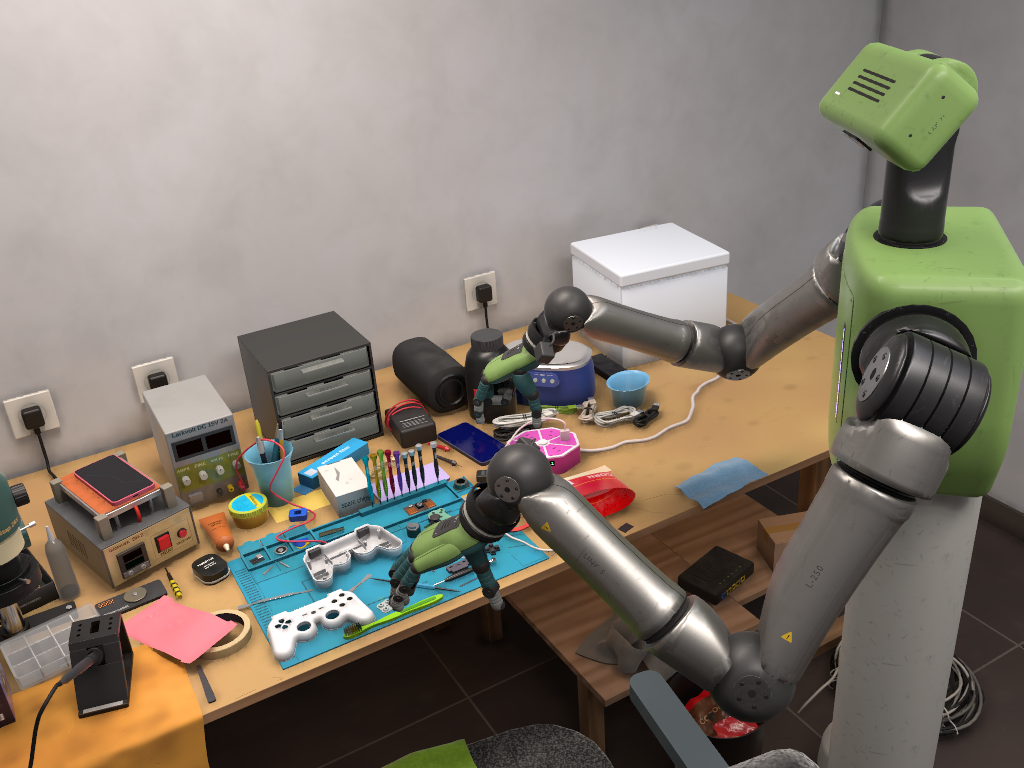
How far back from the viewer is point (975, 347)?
1.037 meters

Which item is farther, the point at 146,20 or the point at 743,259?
the point at 743,259

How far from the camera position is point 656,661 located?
6.687 ft

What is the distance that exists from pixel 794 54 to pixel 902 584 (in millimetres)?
1718

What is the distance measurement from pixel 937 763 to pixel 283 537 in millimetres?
1467

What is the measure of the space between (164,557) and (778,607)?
106.3 cm

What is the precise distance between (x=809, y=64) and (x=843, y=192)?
419 mm

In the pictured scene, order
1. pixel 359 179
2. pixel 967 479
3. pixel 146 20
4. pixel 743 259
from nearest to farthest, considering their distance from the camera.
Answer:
pixel 967 479 < pixel 146 20 < pixel 359 179 < pixel 743 259

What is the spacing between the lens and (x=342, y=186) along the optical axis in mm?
2062

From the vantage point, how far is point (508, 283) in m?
2.365

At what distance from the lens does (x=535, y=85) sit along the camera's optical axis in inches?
86.76

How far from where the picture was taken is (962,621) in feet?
8.071

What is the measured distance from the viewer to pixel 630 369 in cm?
217.2

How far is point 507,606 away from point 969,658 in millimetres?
1149

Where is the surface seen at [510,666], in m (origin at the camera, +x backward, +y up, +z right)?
(-2.426, -0.702, -0.004)

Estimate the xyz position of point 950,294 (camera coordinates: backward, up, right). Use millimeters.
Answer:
(-1021, 94, 459)

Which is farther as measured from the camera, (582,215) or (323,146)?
(582,215)

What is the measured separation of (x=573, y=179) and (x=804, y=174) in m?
0.778

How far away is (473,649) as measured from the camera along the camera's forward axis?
2.489 meters

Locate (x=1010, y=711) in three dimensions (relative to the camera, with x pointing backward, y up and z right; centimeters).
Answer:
(-219.4, -73.6, 112.1)

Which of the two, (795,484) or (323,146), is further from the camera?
(795,484)

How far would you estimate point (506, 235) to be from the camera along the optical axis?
231.2 cm

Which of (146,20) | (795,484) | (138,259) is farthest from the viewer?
(795,484)
